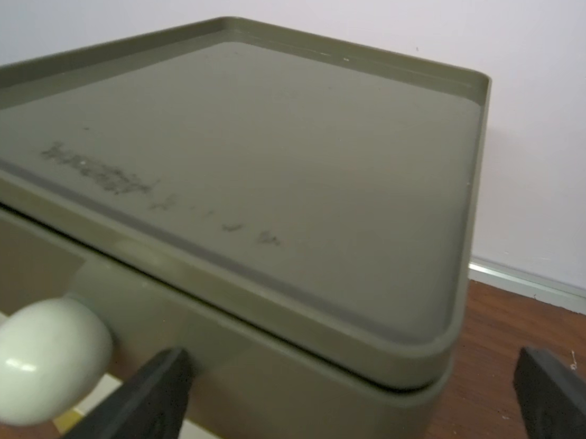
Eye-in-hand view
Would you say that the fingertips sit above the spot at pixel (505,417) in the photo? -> yes
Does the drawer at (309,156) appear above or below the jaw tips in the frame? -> above
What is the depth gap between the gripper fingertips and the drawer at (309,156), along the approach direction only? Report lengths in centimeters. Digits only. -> 6.2
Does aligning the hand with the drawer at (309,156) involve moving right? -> no
